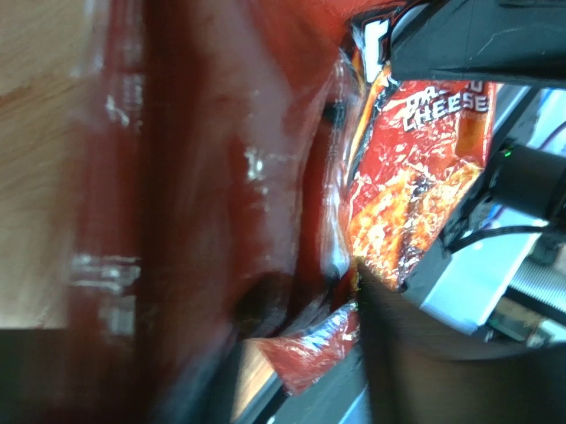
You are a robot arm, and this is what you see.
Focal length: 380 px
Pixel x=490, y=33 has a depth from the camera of 10.8 cm.
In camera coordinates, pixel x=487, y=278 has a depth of 59.4 cm.
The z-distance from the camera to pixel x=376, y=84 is 12.7 cm.
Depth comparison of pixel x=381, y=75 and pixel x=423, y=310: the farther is pixel x=381, y=75.
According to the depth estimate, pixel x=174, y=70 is 11.3 cm from the camera.
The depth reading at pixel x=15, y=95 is 9.4 cm.
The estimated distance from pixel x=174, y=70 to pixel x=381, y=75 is 6.6 cm.
